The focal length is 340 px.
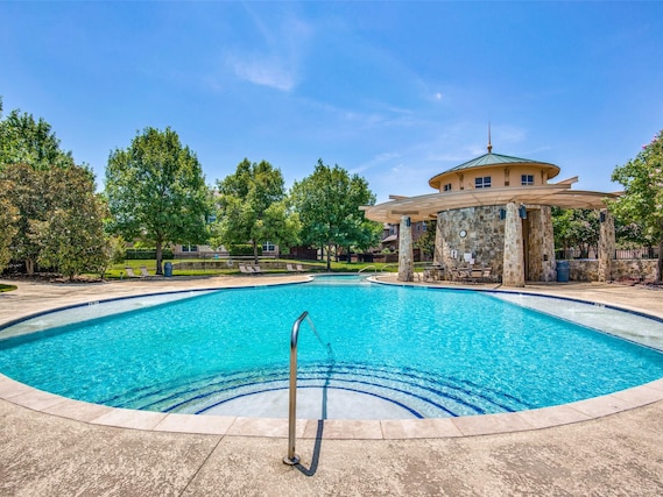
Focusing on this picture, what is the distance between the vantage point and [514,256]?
16.7 meters

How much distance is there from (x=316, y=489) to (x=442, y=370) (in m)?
4.73

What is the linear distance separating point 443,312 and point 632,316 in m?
5.13

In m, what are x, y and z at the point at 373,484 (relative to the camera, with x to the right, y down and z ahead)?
(0.28, 1.59, 2.27)

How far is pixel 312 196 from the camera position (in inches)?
1256

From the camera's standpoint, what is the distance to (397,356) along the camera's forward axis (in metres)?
7.19

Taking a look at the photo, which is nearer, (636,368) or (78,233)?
(636,368)

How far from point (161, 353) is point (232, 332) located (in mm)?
2066

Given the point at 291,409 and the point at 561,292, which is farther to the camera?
the point at 561,292

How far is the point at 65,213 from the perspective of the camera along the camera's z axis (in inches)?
736

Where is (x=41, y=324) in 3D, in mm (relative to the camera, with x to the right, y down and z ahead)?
(-7817, 2038, 9190)

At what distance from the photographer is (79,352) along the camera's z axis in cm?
747

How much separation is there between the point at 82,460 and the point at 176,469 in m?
0.81

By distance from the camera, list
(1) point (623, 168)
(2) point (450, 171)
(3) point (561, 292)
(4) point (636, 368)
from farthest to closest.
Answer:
1. (2) point (450, 171)
2. (1) point (623, 168)
3. (3) point (561, 292)
4. (4) point (636, 368)

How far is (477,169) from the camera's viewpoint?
22083mm

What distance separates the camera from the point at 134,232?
23.7m

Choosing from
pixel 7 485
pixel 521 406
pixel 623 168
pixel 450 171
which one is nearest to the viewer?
pixel 7 485

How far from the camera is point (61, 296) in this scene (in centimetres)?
1346

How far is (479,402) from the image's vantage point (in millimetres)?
4981

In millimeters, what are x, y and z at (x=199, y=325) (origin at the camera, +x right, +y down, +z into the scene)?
(-3921, 2289, 10123)

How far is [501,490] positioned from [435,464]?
1.48 feet

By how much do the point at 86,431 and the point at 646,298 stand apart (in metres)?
15.9

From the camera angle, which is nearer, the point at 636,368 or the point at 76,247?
the point at 636,368
